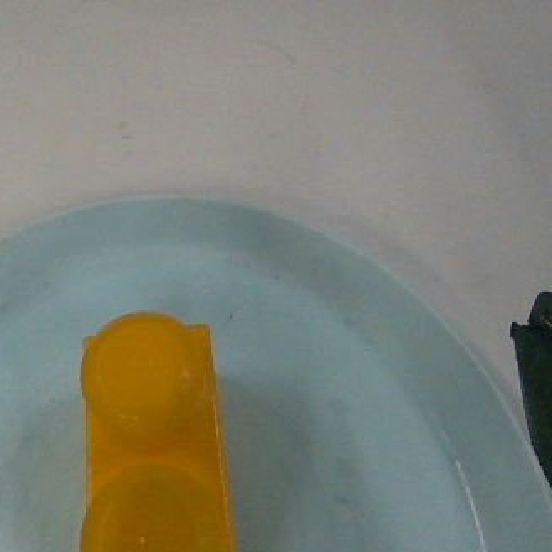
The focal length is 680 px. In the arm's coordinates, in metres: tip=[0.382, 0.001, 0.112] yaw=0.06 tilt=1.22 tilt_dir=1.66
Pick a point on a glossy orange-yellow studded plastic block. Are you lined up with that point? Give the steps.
Glossy orange-yellow studded plastic block: at (153, 433)
Going straight down, the gripper lands at: (244, 497)
Gap right in the picture ≈ -0.018 m
Gap up in the picture ≈ -0.001 m
Picture right, in the arm's axes = (cos(yaw), sin(yaw)) = (cos(0.06), sin(0.06)) = (0.998, 0.060)
Picture up, in the arm's axes = (-sin(yaw), cos(yaw)) = (-0.060, 0.998)
Move = gap right × picture right + gap up × picture up = -0.018 × (0.998, 0.060) + (-0.001) × (-0.060, 0.998) = (-0.018, -0.002) m
Target = tip + move = (0.382, 0.001) + (-0.018, -0.002) = (0.364, -0.001) m
Length of the move = √((-0.018)² + (-0.002)²) = 0.018 m
Lined up (within 0.02 m)? 0.018 < 0.02, so yes
